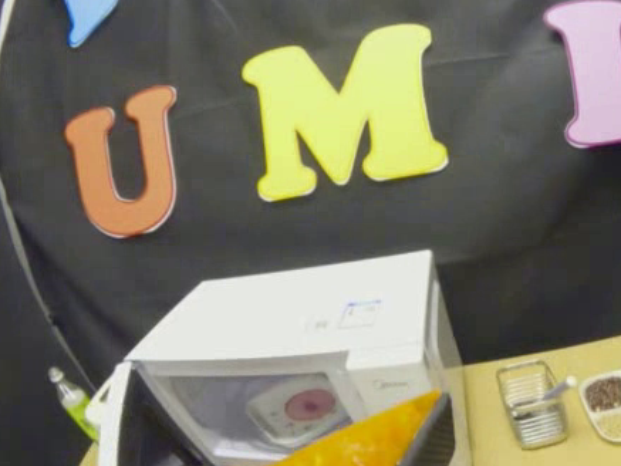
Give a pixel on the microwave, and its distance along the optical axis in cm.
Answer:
[303,326], 55.6 cm

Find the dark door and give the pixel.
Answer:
(125,438)

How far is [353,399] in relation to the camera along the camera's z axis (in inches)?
18.24

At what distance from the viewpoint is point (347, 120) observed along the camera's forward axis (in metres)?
0.81

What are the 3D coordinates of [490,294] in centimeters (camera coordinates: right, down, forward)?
(34.2, 13.8, 81.2)

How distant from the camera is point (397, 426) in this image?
0.411 feet

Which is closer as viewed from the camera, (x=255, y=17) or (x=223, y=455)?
(x=223, y=455)

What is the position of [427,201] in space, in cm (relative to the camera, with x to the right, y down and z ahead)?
(21.2, -6.6, 80.3)

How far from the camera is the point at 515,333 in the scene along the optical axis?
0.82 m

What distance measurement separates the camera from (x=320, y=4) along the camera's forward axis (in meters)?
0.77

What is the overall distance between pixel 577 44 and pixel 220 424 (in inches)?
36.58

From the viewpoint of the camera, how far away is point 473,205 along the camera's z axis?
773 millimetres

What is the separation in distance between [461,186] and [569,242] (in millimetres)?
242

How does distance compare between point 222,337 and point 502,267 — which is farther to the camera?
point 502,267

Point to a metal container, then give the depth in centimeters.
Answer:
[529,404], 54.1 centimeters

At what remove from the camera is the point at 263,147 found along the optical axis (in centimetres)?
86.8

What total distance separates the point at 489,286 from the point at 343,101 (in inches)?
18.99

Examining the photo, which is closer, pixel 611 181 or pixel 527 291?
pixel 611 181

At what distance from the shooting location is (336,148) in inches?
32.45

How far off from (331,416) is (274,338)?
0.20 m
